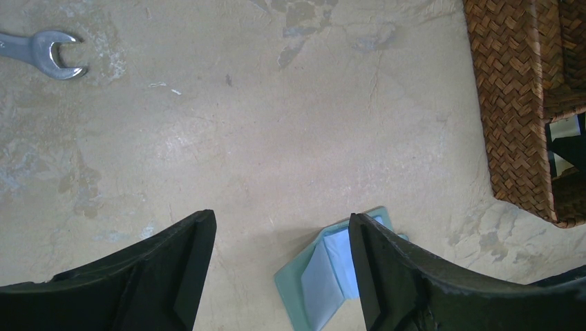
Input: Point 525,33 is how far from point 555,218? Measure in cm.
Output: 17.0
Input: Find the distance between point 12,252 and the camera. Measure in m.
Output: 0.330
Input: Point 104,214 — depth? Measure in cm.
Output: 32.5
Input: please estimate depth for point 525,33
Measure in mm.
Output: 237
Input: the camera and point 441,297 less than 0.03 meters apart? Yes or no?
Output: No
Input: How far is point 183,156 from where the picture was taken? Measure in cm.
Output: 31.4
